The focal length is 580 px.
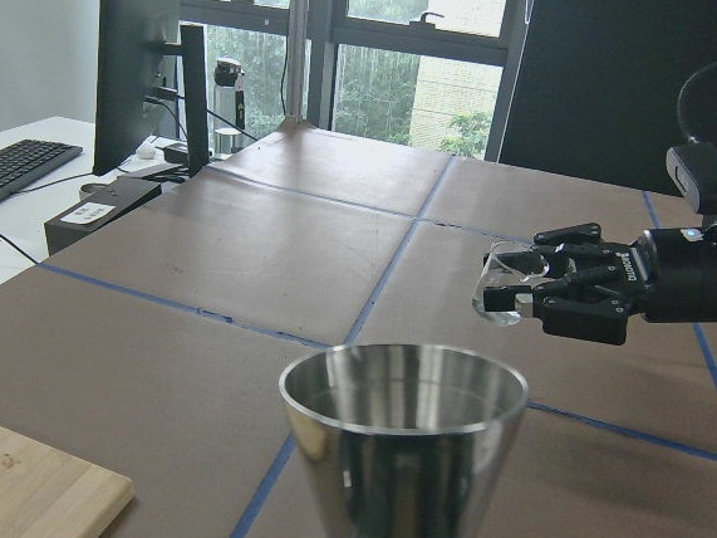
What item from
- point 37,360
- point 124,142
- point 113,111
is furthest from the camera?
point 124,142

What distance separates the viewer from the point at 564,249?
47.1 centimetres

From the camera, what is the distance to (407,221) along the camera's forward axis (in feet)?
3.13

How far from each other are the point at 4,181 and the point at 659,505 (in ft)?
3.90

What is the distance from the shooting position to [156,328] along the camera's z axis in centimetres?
62.6

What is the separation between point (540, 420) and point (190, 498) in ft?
1.08

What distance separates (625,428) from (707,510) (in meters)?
0.10

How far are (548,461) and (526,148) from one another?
1.43 metres

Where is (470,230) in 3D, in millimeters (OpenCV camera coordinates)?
(181, -62, 951)

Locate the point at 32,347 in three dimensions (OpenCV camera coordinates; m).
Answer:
(-0.325, 0.078, 0.575)

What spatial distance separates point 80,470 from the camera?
431mm

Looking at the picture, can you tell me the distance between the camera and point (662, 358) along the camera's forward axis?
68.4 centimetres

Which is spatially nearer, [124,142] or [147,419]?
[147,419]

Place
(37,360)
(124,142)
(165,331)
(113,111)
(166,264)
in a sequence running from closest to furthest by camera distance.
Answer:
(37,360), (165,331), (166,264), (113,111), (124,142)

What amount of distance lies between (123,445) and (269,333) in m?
0.20

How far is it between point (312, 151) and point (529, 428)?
82.3 centimetres

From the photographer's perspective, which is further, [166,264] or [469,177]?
[469,177]

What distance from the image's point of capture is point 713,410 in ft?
2.00

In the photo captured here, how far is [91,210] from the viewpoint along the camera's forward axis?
0.94m

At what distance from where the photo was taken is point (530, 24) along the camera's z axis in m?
1.64

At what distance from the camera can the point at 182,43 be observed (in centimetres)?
103.8

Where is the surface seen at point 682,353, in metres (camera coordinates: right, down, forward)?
(0.383, 0.100, 0.696)

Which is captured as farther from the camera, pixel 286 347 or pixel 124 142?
pixel 124 142
